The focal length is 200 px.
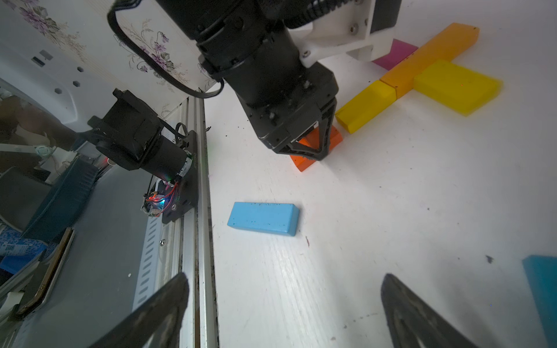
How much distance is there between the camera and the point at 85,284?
1.190 ft

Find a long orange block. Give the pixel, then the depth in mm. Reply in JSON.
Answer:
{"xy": [430, 57], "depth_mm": 203}

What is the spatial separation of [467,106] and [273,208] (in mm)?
194

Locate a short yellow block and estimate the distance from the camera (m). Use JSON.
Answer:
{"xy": [366, 105], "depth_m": 0.217}

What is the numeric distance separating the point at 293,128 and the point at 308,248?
0.108 meters

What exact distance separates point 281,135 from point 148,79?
1.891 ft

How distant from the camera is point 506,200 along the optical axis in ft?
0.436

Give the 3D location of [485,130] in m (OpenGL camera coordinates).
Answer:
(0.168, 0.032, -0.159)

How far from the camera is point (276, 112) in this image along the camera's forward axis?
0.471ft

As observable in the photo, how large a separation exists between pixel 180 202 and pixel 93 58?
1.489 ft

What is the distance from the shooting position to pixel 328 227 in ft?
0.607

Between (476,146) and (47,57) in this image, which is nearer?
(476,146)

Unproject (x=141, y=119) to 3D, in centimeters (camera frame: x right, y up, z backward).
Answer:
(-20.4, 7.4, -28.8)

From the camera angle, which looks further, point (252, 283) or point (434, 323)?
point (252, 283)

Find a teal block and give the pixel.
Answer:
(542, 292)

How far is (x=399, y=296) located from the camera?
0.080 meters

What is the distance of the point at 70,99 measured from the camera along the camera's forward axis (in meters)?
0.228

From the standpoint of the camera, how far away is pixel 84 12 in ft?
1.400

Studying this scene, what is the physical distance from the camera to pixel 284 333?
16.1 centimetres

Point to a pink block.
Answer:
[394, 54]

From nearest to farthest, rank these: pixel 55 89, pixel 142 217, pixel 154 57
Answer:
1. pixel 55 89
2. pixel 142 217
3. pixel 154 57
